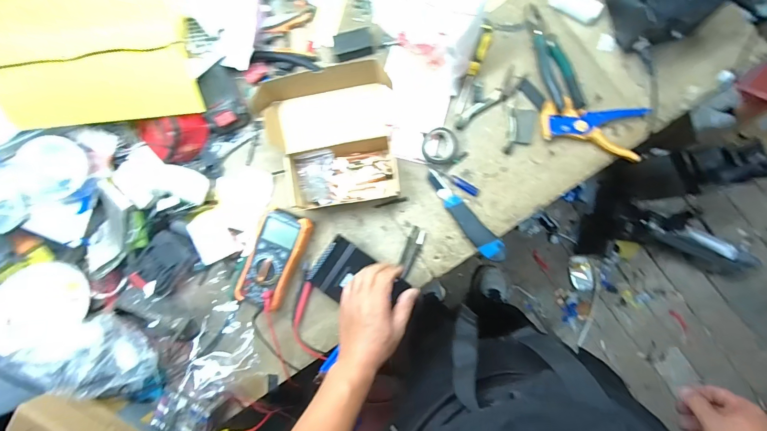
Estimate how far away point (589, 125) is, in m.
0.592
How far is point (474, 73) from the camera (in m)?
0.611
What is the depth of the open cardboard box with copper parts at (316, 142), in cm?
60.0
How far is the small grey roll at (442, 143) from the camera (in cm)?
62.8
